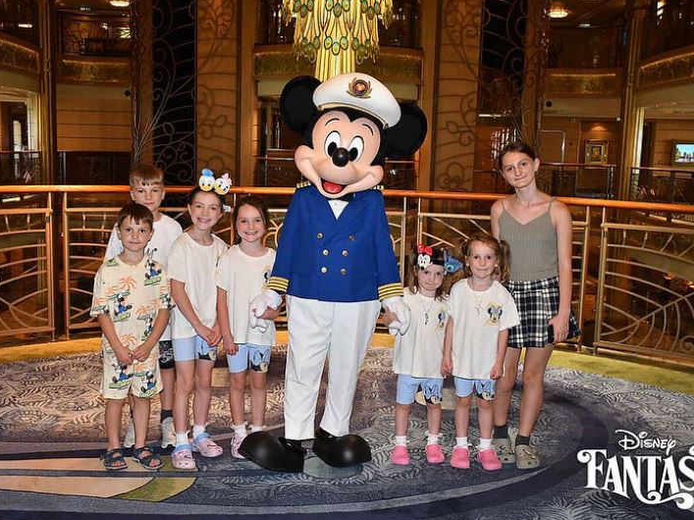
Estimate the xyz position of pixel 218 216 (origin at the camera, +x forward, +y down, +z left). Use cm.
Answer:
(297, -18, 52)

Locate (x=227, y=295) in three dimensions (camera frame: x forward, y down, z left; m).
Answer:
(2.97, 0.14, 0.48)

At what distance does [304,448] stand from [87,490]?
816 millimetres

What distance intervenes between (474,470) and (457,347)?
487 millimetres

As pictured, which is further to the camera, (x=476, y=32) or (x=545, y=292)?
(x=476, y=32)

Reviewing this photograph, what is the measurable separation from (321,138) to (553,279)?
1.09 m

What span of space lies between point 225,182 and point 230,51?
29.4 feet

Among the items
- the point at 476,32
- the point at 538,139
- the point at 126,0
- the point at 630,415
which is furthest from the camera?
the point at 126,0

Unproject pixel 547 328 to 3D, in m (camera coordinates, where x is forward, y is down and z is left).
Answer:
(2.94, 0.27, -0.80)

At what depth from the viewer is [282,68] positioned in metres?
11.4

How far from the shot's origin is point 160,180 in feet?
10.3

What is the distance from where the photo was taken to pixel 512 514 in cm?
256

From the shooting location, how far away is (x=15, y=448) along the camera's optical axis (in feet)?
9.92

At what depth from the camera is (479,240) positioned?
2842 mm

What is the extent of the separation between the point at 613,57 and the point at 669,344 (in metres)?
9.96

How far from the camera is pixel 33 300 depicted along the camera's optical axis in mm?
9781

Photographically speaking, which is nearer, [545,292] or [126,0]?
[545,292]

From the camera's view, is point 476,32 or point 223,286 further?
point 476,32

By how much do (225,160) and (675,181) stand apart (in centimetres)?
760

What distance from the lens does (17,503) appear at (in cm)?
253

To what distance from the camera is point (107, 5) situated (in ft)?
50.8

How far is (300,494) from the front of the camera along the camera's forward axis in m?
2.66

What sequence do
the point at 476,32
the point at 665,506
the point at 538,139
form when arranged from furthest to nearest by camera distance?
the point at 476,32 → the point at 538,139 → the point at 665,506
